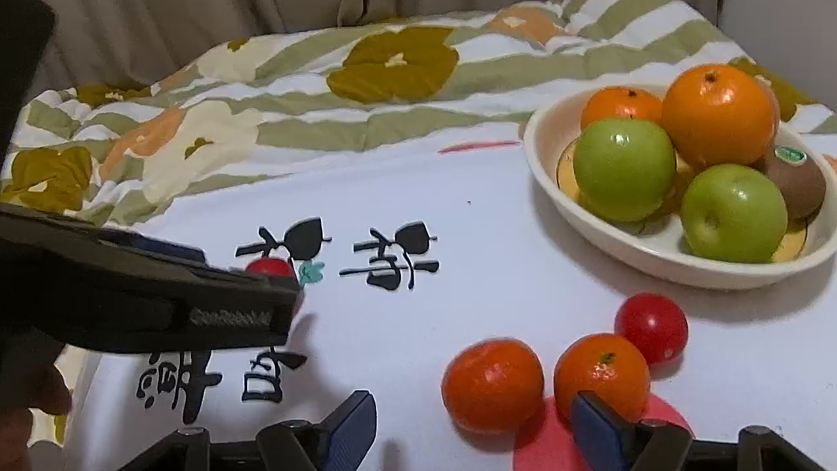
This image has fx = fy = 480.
Between the tangerine at (493, 386) and the cream ceramic fruit bowl, the one more in the foreground is the tangerine.
From the viewpoint of this photo, the large glossy orange at (720, 116) is 8 inches away.
The actual distance between the cream ceramic fruit bowl at (557, 131) and the large glossy orange at (720, 116) is close to 4 inches.
